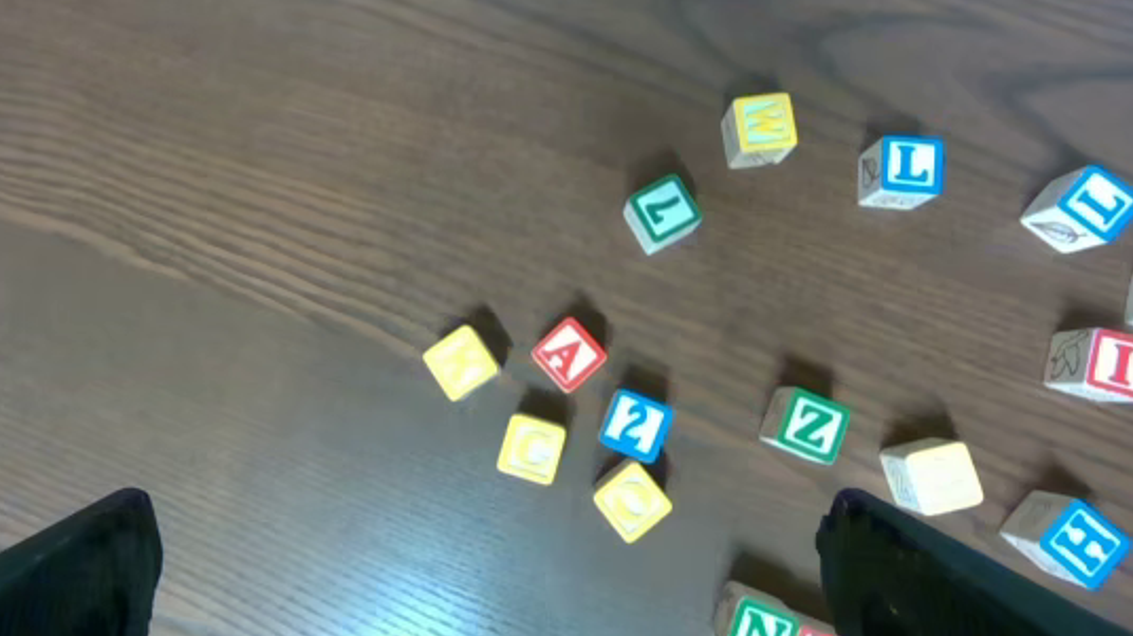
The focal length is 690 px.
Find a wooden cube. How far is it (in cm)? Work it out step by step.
Location: (926, 465)
Opposite edges: (922, 439), (941, 513)
Span in pixels = sqrt((941 - 922)^2 + (513 - 439)^2) = 76 px
Real span: about 3.5 cm
Depth = focal length * real span / span in pixels = 690 * 3.5 / 76 = 31.8 cm
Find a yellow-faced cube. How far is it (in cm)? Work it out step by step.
Location: (630, 497)
Opposite edges: (609, 473), (652, 528)
Span in pixels = sqrt((652 - 609)^2 + (528 - 473)^2) = 70 px
Real span: about 3.4 cm
Depth = focal length * real span / span in pixels = 690 * 3.4 / 70 = 33.5 cm
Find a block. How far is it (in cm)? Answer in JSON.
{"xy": [1081, 212], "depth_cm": 34.3}
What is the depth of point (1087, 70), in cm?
38.2
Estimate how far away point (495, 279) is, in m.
0.40
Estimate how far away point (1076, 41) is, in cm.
38.5
